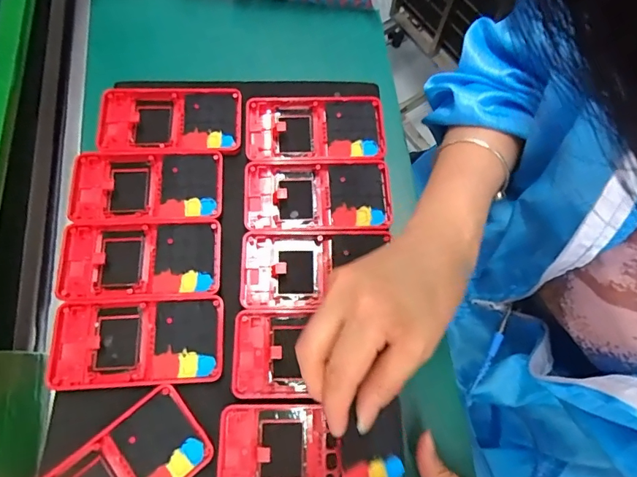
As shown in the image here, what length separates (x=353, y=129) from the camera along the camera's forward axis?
0.397m

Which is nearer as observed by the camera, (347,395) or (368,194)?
(347,395)

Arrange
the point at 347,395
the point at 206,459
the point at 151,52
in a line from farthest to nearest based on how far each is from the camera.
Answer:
the point at 151,52
the point at 206,459
the point at 347,395

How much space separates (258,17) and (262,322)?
1.083 ft

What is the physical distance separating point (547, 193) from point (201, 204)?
265 mm

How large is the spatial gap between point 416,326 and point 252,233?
0.505ft

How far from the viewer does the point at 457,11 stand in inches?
39.92

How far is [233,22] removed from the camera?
496 mm

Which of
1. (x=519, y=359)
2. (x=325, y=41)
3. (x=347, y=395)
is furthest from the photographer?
(x=325, y=41)

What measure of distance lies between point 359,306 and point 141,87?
0.972ft

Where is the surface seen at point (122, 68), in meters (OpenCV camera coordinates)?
(-0.257, -0.224, 0.569)

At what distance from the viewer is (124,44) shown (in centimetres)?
53.5

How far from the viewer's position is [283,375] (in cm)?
34.8

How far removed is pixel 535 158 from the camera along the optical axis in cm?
35.4

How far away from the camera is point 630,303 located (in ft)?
0.836

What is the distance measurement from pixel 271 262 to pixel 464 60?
0.247m

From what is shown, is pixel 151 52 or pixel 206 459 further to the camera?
pixel 151 52

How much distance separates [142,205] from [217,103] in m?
0.112

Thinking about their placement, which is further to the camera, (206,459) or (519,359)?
(519,359)

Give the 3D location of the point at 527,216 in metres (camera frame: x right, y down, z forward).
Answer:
(0.159, -0.017, 0.345)

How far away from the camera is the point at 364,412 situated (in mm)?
288

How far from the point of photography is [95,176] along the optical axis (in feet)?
1.249

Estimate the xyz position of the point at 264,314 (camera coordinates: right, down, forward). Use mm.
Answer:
(-42, 57, 353)
